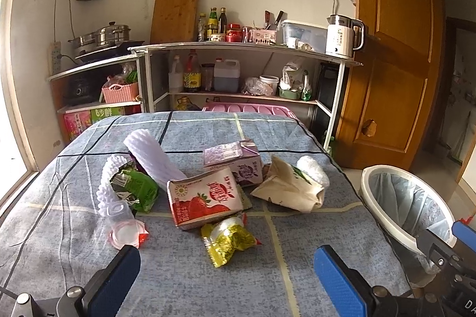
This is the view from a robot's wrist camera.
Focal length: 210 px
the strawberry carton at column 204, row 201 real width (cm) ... 7
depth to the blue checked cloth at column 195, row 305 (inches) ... 6
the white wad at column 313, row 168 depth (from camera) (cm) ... 31
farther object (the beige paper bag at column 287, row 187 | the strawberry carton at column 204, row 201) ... beige paper bag
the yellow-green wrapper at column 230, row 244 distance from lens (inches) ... 8
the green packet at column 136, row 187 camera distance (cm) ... 24
